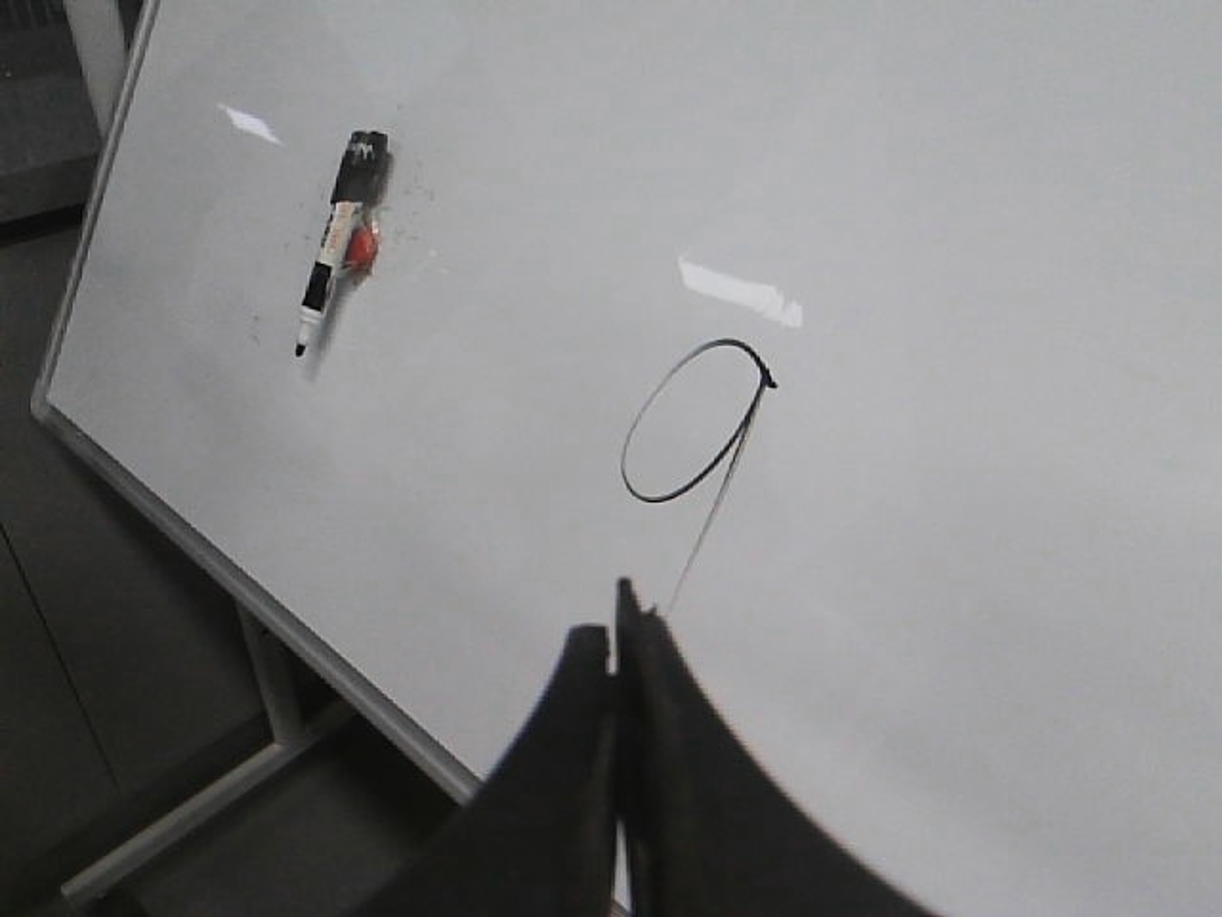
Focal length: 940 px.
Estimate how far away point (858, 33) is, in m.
0.403
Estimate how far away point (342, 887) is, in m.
1.192
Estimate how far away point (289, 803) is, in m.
1.293
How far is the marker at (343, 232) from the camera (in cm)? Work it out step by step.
Real size: about 12.3 cm
Edges: (314, 334), (372, 132)
Apparent size = sqrt((372 - 314)^2 + (334 - 132)^2) = 210 px
Depth = focal length * real size / apparent size = 940 * 12.3 / 210 = 55.1 cm
